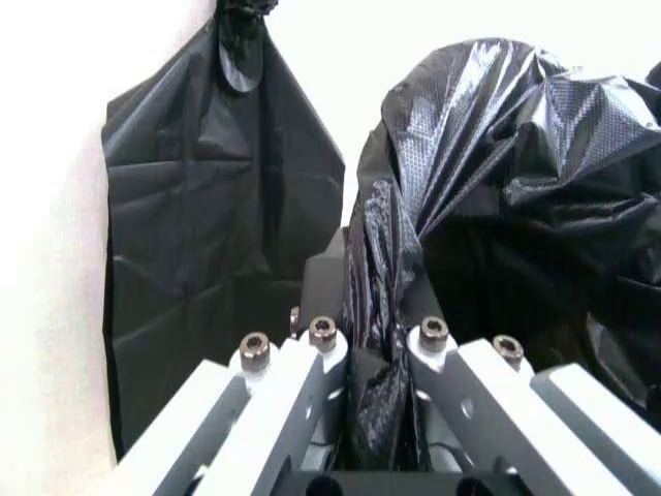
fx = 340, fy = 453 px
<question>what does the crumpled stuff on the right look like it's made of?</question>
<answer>It looks like thin, shiny plastic film.</answer>
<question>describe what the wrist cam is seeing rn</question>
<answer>A gripper with white and grey fingers is reaching in from the bottom, with bunched black plastic between its two sides. More shiny, crumpled black plastic fills the right, and a flatter black piece that narrows to a gathered top is on the left. The background is a pale, plain surface.</answer>
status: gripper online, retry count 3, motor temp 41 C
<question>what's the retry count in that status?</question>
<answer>The retry count is 3.</answer>
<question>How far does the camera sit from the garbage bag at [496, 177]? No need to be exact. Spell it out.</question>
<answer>Thirteen centimetres.</answer>
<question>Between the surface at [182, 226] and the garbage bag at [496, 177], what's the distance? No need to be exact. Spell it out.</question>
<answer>Thirty-one centimetres.</answer>
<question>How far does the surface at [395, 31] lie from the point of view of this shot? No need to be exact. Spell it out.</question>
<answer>Fifty-four centimetres.</answer>
